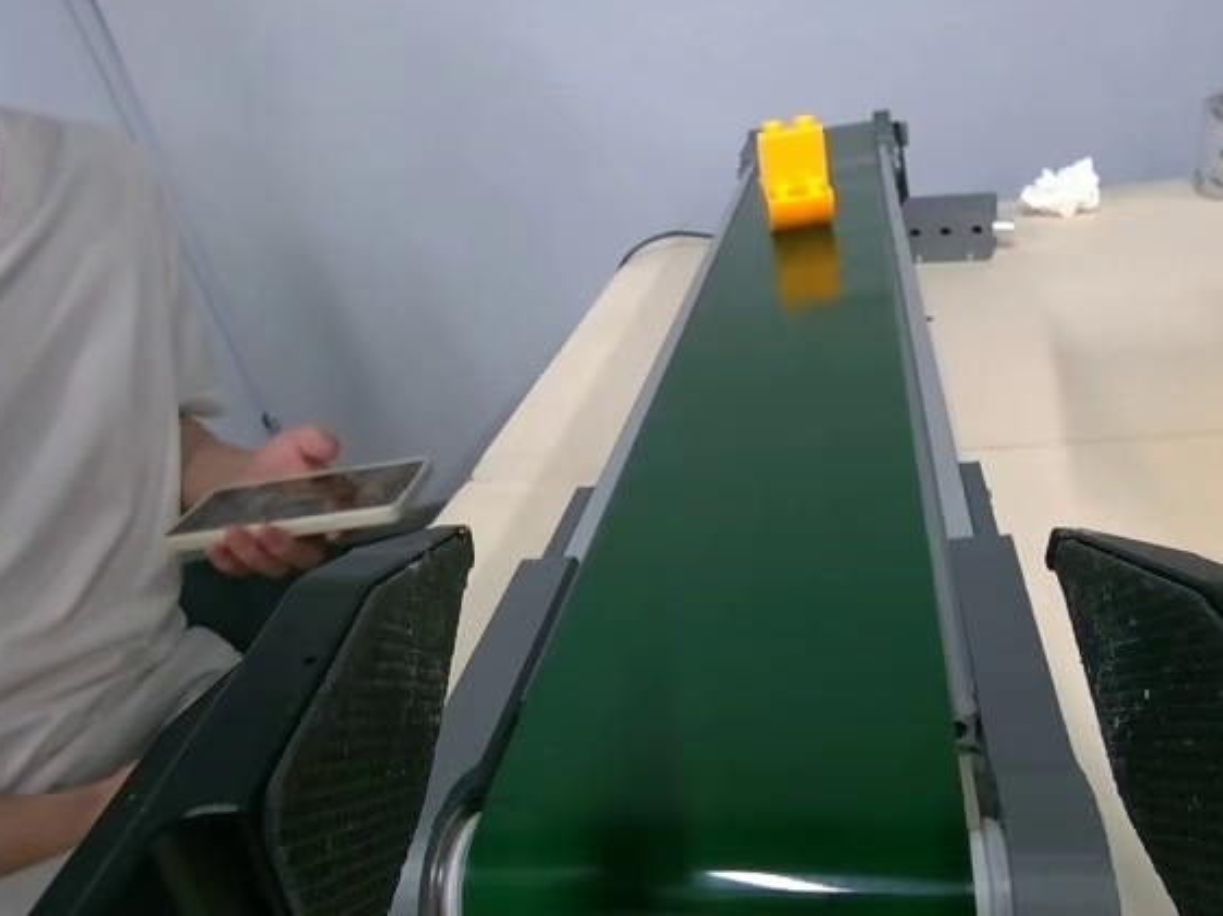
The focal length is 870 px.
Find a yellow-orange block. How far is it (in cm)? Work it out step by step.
Location: (793, 153)
Edges: (787, 127), (803, 226)
Apparent size = sqrt((803 - 787)^2 + (226 - 127)^2) = 100 px
Real size: about 5.0 cm
Distance from the camera = focal length * real size / apparent size = 870 * 5.0 / 100 = 43.5 cm
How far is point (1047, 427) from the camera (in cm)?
36.7
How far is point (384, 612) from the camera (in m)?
0.08
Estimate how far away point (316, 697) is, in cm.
6.4
